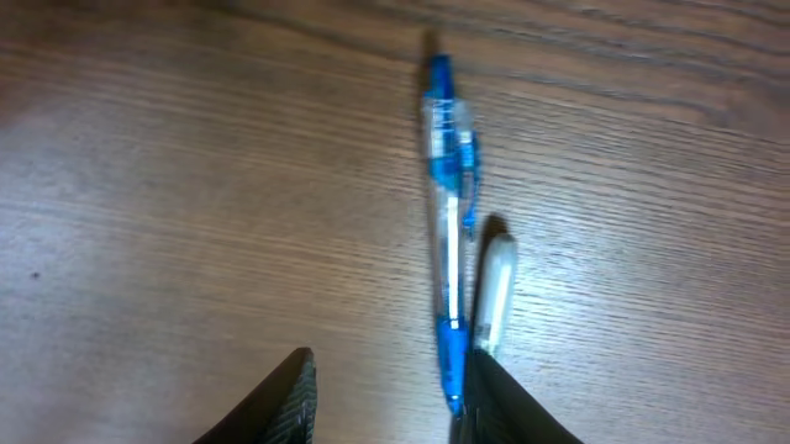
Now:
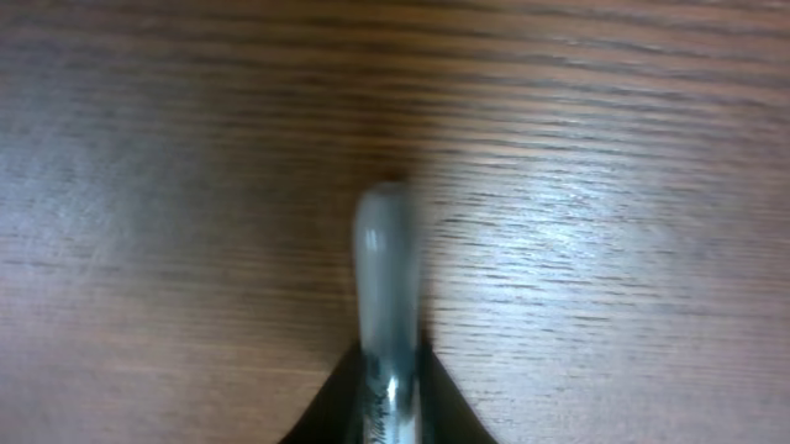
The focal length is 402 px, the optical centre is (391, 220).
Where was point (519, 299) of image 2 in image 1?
[580, 301]
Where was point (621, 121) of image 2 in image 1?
[644, 214]
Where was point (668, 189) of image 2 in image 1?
[663, 248]
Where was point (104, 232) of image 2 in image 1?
[370, 244]
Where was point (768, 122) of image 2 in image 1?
[709, 221]
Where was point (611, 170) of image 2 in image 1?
[637, 236]
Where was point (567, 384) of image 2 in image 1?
[597, 359]
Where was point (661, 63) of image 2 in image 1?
[664, 191]
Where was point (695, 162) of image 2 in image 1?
[677, 236]
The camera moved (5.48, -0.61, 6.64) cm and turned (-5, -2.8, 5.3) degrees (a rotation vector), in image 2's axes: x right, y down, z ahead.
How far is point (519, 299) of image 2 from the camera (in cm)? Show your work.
In image 1: (580, 301)
Lens distortion: small
Corrected for the turn = (580, 301) rotated by (5, 2.8, -5.3) degrees = (607, 248)
Parallax in x = 607 - 519 = 88 px
Pixels from centre = 607 - 391 = 216 px
Depth = (focal length · move right - pixels from centre · move ahead) / parallax = (402 · 5.48 - 216 · 6.64) / 88 = (2202.96 - 1434.24) / 88 = 768.72 / 88 = 8.7 cm
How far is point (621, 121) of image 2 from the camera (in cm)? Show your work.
In image 1: (644, 214)
Lens distortion: small
Corrected for the turn = (644, 214) rotated by (5, 2.8, -5.3) degrees = (671, 153)
Parallax in x = 671 - 621 = 50 px
Pixels from centre = 671 - 391 = 280 px
Depth = (focal length · move right - pixels from centre · move ahead) / parallax = (402 · 5.48 - 280 · 6.64) / 50 = (2202.96 - 1859.2) / 50 = 343.76 / 50 = 6.9 cm
